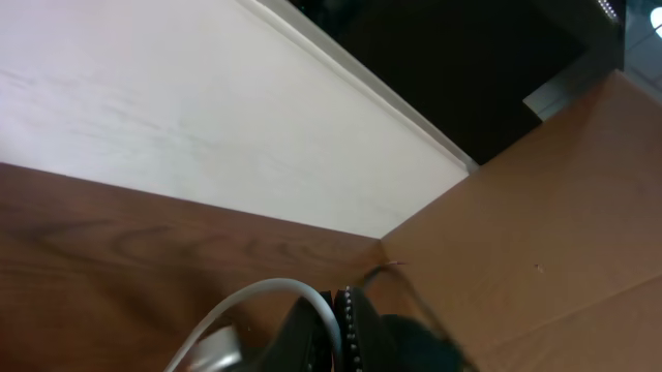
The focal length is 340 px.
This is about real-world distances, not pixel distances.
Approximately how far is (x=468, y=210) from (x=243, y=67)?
29.56 inches

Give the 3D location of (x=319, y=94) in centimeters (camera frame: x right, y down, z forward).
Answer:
(-2.3, -14.6, 53.4)

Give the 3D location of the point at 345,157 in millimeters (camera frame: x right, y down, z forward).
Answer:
(25, -60, 691)

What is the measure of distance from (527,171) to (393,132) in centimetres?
43.5

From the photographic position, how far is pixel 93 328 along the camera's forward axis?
1.304 ft

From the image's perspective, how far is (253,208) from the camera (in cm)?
71.1

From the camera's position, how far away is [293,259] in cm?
74.5

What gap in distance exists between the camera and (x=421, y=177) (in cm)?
88.4

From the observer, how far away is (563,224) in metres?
0.801

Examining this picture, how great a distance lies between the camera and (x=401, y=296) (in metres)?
1.012

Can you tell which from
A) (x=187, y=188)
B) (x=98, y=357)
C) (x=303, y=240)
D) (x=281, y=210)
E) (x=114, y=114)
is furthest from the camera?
(x=303, y=240)

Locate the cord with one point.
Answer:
(247, 290)

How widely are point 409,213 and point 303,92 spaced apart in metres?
0.637

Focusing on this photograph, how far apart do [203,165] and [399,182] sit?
490mm

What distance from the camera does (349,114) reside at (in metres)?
0.594

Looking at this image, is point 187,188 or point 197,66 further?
point 187,188

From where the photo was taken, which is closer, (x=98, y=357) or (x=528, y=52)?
(x=98, y=357)

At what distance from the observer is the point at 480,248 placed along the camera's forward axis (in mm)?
916
